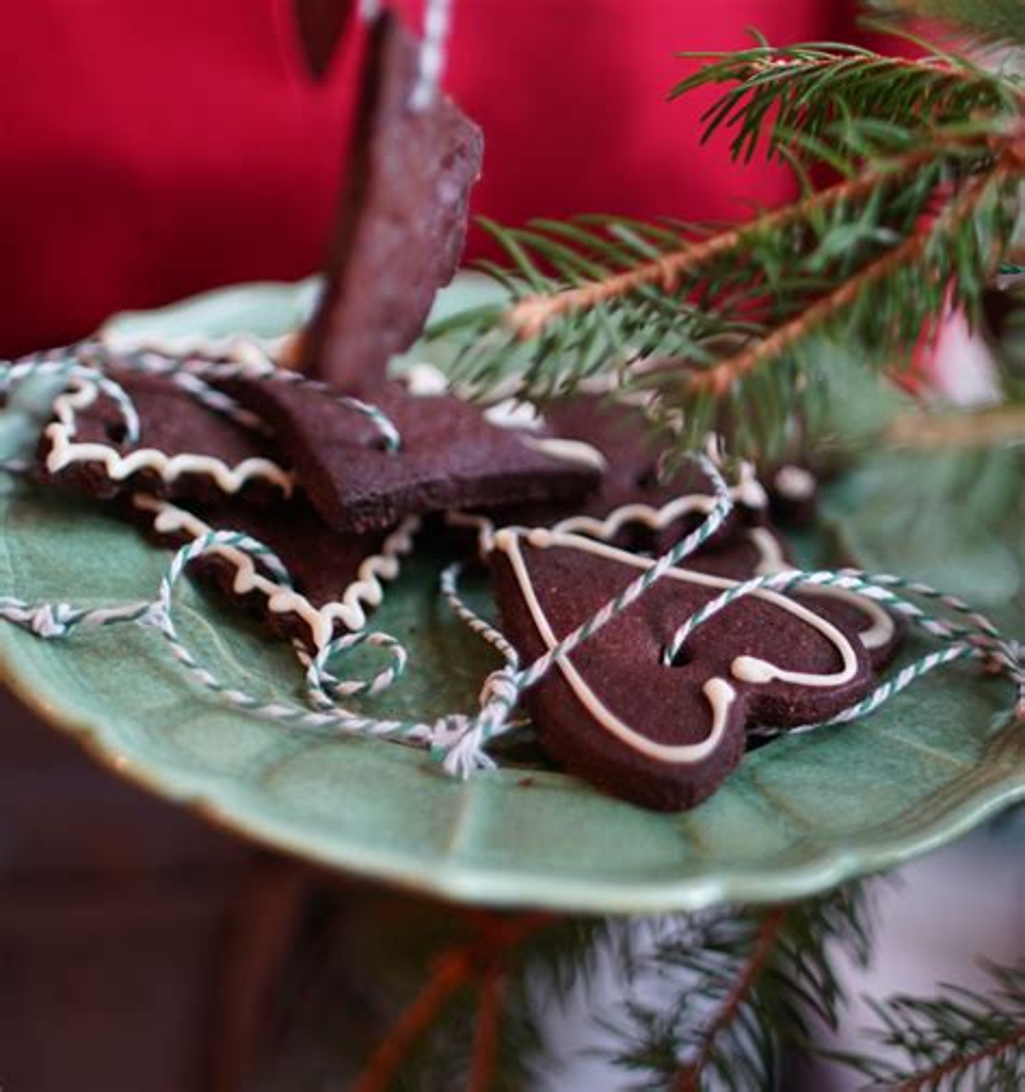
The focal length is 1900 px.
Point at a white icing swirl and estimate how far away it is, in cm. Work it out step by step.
Pixel: (714, 688)
Edge pixels: (494, 546), (840, 684)
Size in the image = √((840 - 494)² + (684 - 546)²) = 373 px
Physical size ≈ 6.1 cm
Depth = focal length × physical size / size in the image = 1900 × 6.1 / 373 = 31.1 cm
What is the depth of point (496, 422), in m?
0.38
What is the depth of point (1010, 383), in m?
0.27
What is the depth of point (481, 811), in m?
0.29
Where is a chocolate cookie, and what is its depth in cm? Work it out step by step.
Pixel: (658, 699)
Edge pixels: (502, 621), (844, 708)
Size in the image = √((844 - 502)² + (708 - 621)²) = 353 px
Physical size ≈ 5.9 cm
Depth = focal length × physical size / size in the image = 1900 × 5.9 / 353 = 31.8 cm
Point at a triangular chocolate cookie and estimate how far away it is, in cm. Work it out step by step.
Pixel: (422, 455)
Edge pixels: (228, 385), (595, 485)
Size in the image = √((595 - 228)² + (485 - 385)²) = 380 px
Physical size ≈ 7.3 cm
Depth = focal length × physical size / size in the image = 1900 × 7.3 / 380 = 36.5 cm
